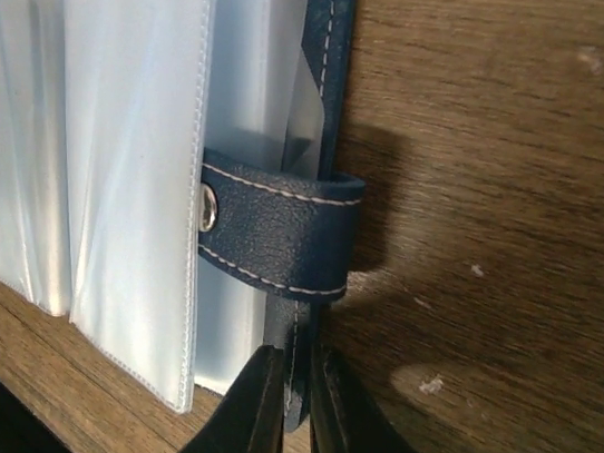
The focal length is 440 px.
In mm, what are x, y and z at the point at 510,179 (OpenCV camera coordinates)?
(34, -8, 72)

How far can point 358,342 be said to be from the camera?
9.2cm

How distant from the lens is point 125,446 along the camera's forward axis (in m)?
0.15

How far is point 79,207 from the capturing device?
4.50 inches

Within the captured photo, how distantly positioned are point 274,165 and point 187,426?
0.09m

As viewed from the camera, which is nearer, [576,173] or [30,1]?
[576,173]

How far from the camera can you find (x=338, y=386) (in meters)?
0.07

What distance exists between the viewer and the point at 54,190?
123 millimetres

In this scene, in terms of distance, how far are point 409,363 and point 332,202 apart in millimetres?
38

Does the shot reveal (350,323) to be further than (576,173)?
Yes

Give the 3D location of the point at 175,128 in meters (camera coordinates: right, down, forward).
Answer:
(-0.025, -0.019, 0.084)

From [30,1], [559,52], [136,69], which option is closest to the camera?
[559,52]

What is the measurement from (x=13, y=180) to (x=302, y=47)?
0.10 meters

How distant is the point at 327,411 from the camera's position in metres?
0.07

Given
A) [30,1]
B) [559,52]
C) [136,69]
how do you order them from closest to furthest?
[559,52]
[136,69]
[30,1]

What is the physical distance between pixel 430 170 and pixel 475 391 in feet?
0.14

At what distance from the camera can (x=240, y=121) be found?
79 mm

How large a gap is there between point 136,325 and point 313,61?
73mm

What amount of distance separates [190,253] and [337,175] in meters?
0.03

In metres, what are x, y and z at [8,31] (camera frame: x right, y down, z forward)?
(-0.082, -0.055, 0.117)

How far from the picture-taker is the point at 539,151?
0.07 m

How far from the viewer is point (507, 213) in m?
0.07
